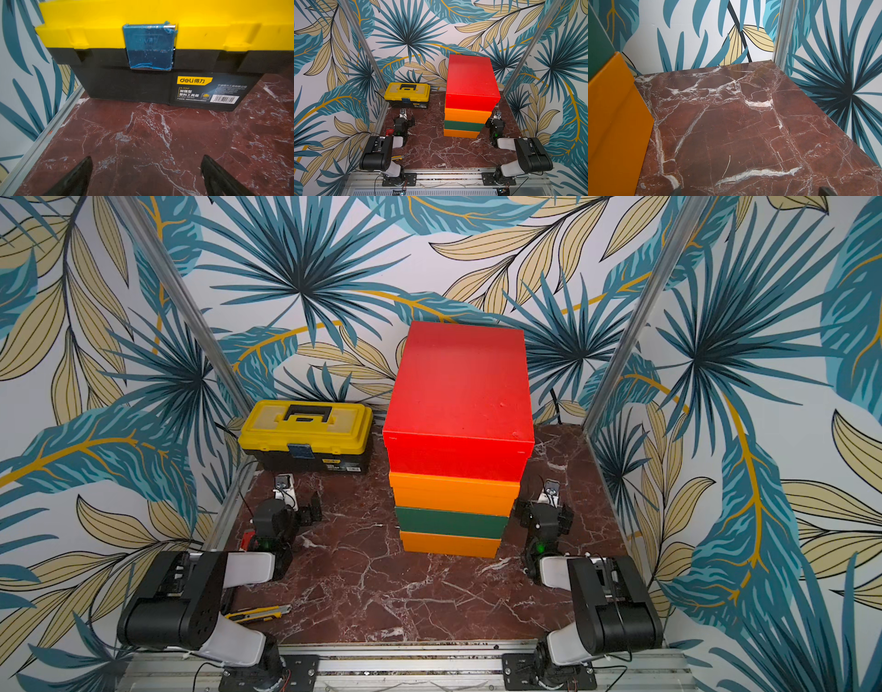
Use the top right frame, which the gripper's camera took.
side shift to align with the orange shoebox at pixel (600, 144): left 14.9 centimeters
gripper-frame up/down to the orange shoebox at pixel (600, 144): up 0.4 centimeters
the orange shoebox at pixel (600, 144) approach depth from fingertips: 4.6 centimeters
